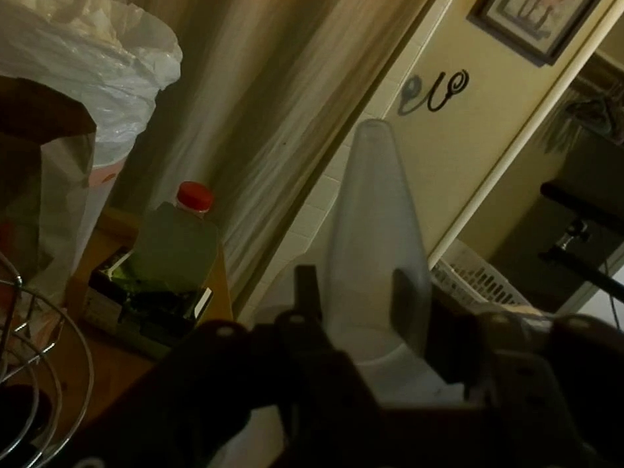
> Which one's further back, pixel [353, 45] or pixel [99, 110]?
pixel [353, 45]
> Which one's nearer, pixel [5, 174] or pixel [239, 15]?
Looks like pixel [5, 174].
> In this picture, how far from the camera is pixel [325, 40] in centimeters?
Looks like 122.3 cm.
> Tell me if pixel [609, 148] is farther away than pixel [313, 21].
Yes
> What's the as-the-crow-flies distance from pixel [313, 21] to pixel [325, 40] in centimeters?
Close to 5.5 cm.
